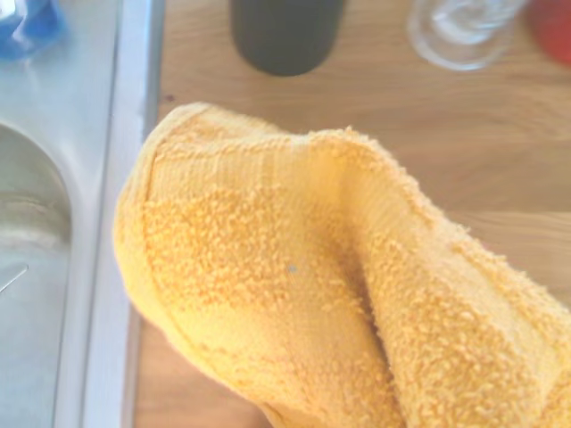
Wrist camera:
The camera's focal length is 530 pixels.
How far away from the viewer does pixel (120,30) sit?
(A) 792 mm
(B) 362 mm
B
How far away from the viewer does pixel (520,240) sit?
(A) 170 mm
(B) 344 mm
B
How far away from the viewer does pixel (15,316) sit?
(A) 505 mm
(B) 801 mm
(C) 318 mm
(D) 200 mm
C
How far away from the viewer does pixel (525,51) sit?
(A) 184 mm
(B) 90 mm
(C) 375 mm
C
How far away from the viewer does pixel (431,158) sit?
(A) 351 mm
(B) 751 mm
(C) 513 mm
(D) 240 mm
A
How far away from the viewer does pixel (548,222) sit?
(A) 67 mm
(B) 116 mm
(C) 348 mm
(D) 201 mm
C
